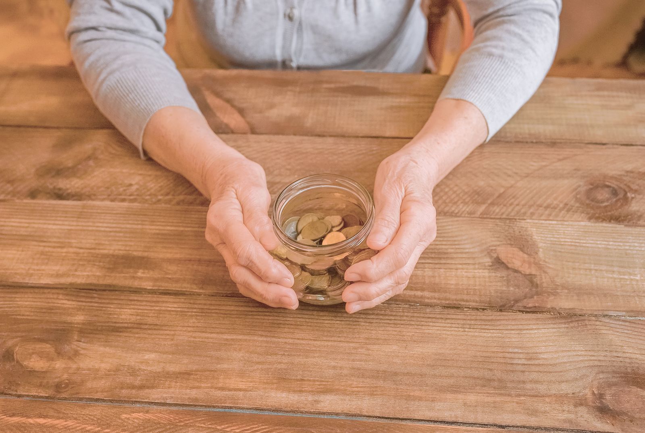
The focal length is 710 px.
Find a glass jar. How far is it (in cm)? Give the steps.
Pixel: (323, 258)
Opposite edges: (315, 303), (329, 174)
Span in pixels = √((329 − 315)² + (303 − 174)²) = 130 px
True span ≈ 10.6 cm
Distance = focal length × true span ÷ span in pixels = 710 × 10.6 ÷ 130 = 57.9 cm
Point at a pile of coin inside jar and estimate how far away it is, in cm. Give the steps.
Pixel: (326, 271)
Opposite edges: (313, 300), (329, 216)
Span in pixels = √((329 − 313)² + (300 − 216)²) = 86 px
True span ≈ 6.9 cm
Distance = focal length × true span ÷ span in pixels = 710 × 6.9 ÷ 86 = 57.0 cm
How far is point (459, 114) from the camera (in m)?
0.698
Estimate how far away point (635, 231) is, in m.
0.634
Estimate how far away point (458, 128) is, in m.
0.687
